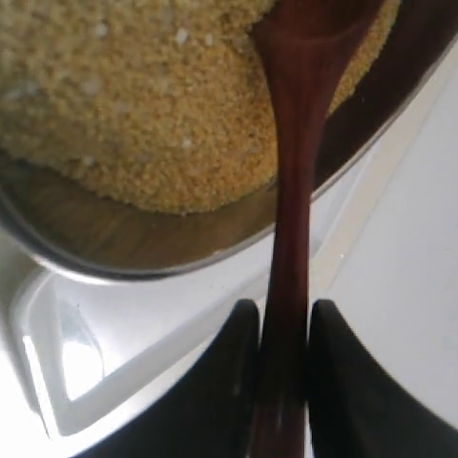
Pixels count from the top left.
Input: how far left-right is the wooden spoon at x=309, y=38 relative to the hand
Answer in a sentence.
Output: Lining my fingers up with the wooden spoon at x=309, y=38 takes a sideways move of 6 millimetres right.
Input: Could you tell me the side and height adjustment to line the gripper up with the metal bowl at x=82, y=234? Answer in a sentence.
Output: Aligning the claw with the metal bowl at x=82, y=234 in the gripper's frame takes 38 millimetres left and 37 millimetres up.
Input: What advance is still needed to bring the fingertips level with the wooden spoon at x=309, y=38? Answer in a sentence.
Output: The forward distance from the fingertips along the tool axis to the wooden spoon at x=309, y=38 is 18 millimetres.
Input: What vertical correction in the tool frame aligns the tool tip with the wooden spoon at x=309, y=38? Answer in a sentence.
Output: From the hand camera's perspective, the wooden spoon at x=309, y=38 is offset from the gripper centerline by 71 millimetres up.
